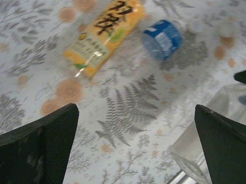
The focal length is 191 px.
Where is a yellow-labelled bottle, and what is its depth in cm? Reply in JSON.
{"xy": [104, 32], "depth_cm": 30.2}
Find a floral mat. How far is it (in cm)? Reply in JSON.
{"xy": [126, 108], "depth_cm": 36.4}
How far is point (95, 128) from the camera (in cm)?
34.5
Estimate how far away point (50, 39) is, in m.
0.338
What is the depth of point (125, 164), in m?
0.354
